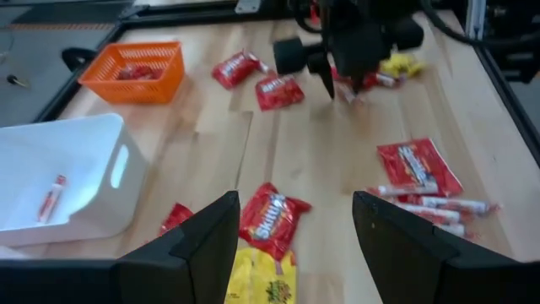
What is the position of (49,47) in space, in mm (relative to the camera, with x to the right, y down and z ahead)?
(-2080, -996, 2523)

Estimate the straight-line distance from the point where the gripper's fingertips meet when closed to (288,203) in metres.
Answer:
0.215

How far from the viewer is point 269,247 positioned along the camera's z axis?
0.978 ft

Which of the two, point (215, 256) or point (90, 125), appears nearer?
point (215, 256)

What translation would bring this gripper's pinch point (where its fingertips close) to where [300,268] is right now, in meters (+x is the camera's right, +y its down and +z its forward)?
(0.020, 0.101, 0.178)

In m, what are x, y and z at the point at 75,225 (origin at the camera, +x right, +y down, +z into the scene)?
(-0.215, 0.078, 0.295)

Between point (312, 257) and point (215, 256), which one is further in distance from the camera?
point (312, 257)

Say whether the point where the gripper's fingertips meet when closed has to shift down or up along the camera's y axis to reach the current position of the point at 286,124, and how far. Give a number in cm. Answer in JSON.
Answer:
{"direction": "up", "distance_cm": 6.4}

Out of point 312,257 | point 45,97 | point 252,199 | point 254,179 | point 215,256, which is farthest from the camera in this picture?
point 45,97

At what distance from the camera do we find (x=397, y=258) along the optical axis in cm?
7.5

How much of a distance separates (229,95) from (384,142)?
0.855ft

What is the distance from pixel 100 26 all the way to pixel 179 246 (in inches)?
130.77

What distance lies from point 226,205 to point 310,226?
23.9cm

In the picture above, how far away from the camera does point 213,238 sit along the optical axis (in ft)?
0.240

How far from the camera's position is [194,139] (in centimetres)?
41.7

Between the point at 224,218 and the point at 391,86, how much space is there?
42.3 centimetres

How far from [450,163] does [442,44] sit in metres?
0.263

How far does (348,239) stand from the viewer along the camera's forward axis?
0.980 feet

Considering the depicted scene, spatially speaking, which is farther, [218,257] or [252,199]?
[252,199]

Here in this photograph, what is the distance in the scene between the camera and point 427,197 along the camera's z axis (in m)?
0.307

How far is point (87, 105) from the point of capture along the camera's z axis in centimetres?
49.9

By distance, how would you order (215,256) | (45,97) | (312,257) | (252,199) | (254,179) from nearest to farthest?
(215,256) → (312,257) → (252,199) → (254,179) → (45,97)

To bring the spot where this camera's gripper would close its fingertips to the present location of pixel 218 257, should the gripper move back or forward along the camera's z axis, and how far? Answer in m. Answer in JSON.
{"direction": "back", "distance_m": 0.031}

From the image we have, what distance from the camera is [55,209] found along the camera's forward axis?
36.1 cm

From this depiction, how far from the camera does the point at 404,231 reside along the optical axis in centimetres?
7.1

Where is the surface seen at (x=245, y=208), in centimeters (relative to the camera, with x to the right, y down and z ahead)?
(-3.3, 6.5, 33.1)

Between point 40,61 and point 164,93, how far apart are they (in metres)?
2.807
